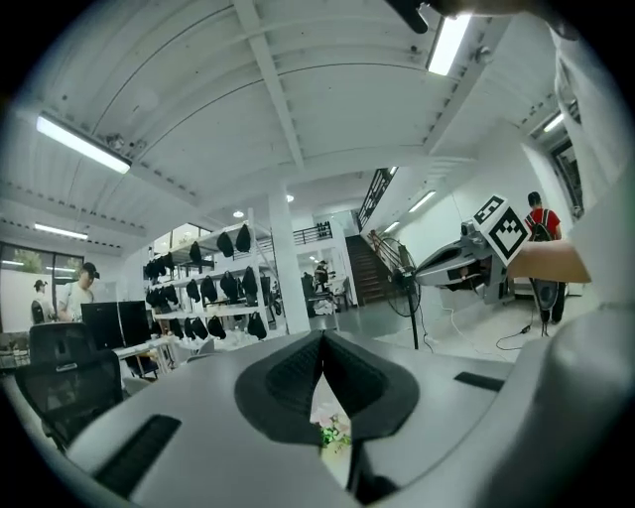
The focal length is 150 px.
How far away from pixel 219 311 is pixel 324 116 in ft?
7.989

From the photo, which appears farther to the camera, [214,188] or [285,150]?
[214,188]

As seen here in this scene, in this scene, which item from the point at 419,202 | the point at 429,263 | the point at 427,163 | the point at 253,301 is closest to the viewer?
the point at 429,263

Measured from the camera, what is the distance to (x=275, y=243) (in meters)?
1.877

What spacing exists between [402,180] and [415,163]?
3.142ft

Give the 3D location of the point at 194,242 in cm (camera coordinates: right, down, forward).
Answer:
(-144.4, -14.8, 143.6)

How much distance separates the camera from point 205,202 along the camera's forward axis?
2129 mm

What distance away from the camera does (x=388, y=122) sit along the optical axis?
1.466 m

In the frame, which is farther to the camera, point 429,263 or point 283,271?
point 283,271

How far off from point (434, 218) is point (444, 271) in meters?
4.535

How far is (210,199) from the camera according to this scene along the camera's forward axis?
212.4cm

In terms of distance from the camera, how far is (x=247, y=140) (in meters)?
1.454

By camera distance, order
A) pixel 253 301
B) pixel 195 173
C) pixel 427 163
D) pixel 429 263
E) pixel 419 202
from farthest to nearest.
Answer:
pixel 419 202, pixel 427 163, pixel 195 173, pixel 253 301, pixel 429 263

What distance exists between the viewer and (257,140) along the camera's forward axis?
1.497 meters

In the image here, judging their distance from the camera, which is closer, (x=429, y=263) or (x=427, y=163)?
(x=429, y=263)

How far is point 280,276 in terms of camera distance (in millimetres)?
1823

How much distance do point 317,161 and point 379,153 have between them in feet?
3.076

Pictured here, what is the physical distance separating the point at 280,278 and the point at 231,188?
1675mm

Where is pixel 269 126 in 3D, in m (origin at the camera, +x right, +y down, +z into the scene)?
(-0.579, -1.476, 1.353)

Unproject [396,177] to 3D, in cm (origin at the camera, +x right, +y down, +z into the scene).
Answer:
(164.1, -168.8, 281.0)

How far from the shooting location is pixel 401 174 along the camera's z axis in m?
2.701

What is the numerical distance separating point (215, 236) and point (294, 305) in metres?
1.231

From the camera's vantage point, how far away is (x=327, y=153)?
6.434 ft
